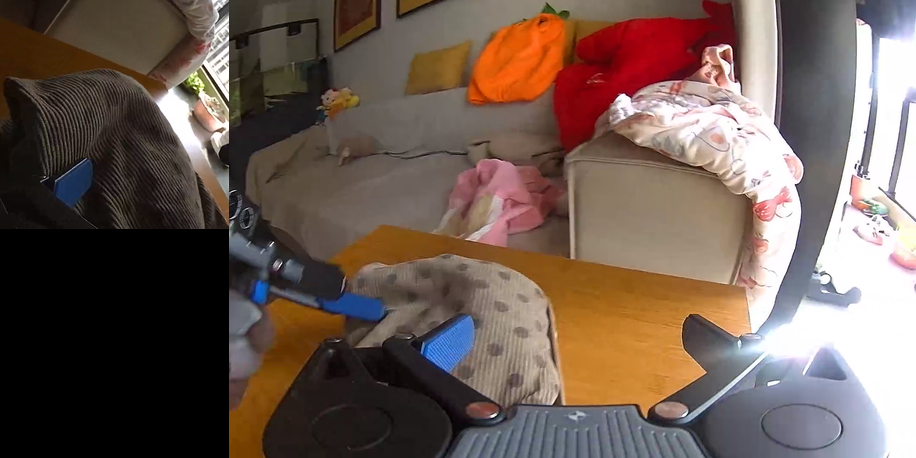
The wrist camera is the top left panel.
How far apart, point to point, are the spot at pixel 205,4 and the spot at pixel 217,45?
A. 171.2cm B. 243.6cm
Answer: B
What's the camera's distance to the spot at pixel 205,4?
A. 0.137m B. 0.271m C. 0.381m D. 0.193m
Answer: C
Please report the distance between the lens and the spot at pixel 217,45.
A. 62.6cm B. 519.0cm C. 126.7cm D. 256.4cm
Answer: D
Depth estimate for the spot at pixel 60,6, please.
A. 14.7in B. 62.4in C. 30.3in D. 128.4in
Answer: A
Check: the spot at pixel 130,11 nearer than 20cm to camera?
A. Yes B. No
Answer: B
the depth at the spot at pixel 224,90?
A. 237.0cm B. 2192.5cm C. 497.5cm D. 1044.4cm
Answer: A
